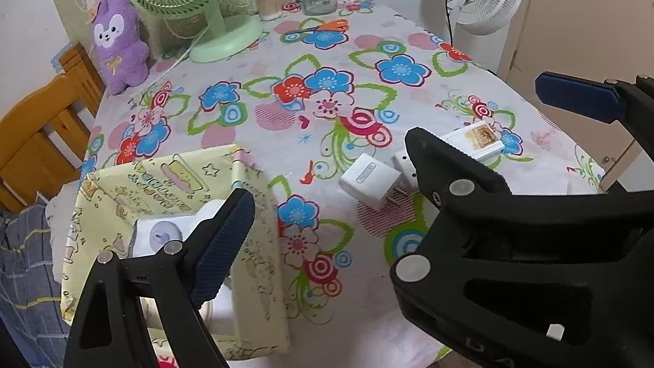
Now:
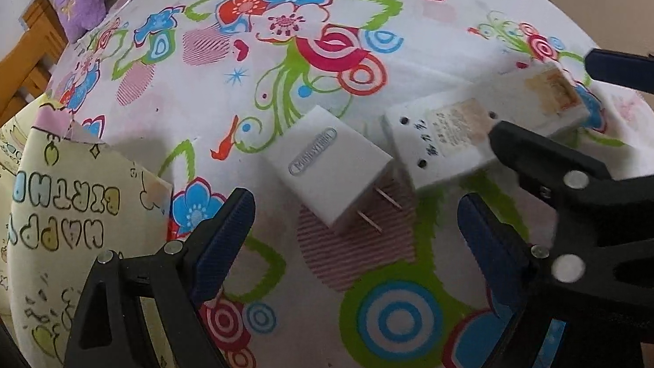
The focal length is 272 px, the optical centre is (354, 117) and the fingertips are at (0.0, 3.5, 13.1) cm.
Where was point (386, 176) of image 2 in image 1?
[398, 182]
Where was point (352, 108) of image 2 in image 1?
[377, 154]
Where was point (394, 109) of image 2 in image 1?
[398, 153]
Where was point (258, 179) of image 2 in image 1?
[333, 191]
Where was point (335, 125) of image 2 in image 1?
[374, 161]
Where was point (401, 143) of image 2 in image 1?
[404, 167]
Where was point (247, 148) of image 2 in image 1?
[322, 177]
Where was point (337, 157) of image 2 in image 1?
[377, 175]
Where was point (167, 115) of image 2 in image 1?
[260, 161]
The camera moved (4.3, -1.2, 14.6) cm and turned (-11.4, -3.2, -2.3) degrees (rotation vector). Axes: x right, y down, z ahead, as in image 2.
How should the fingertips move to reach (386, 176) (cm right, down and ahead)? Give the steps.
In image 1: (398, 182)
Lens distortion: small
With the camera's turn undone = (398, 182) rotated by (11.4, 3.2, 2.3) degrees = (411, 129)
Disparity in y = 129 - 176 = -47 px
Pixels from centre = 129 - 117 = 12 px
Depth = (focal length × move down - pixels from centre × move ahead) / disparity = (272 × (-1.2) - 12 × 14.6) / (-47) = (-326.4 - 175.2) / (-47) = -501.6 / (-47) = 10.7 cm
Right of the camera = (x - centre x) × depth / focal length = (386 - 354) × 10.7 / 272 = 1.3 cm
Down from the camera = (y - centre y) × depth / focal length = (176 - 117) × 10.7 / 272 = 2.3 cm
From the fingertips = (right, down, depth) - fingertips = (1.3, 2.3, 10.7) - (0.0, 3.5, 13.1) = (1.3, -1.2, -2.4) cm
Between the fingers? maybe
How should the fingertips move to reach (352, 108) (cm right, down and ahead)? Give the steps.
In image 1: (377, 154)
Lens distortion: small
With the camera's turn undone = (377, 154) rotated by (11.4, 3.2, 2.3) degrees = (392, 101)
Disparity in x = 392 - 352 = 40 px
Pixels from centre = 392 - 354 = 38 px
Depth = (focal length × move right - pixels from centre × move ahead) / disparity = (272 × 4.3 - 38 × 14.6) / 40 = (1169.6 - 554.8) / 40 = 614.8 / 40 = 15.4 cm
Right of the camera = (x - centre x) × depth / focal length = (352 - 354) × 15.4 / 272 = -0.1 cm
Down from the camera = (y - centre y) × depth / focal length = (108 - 117) × 15.4 / 272 = -0.5 cm
From the fingertips = (right, down, depth) - fingertips = (-0.1, -0.5, 15.4) - (0.0, 3.5, 13.1) = (-0.1, -4.0, 2.3) cm
Between the fingers? no
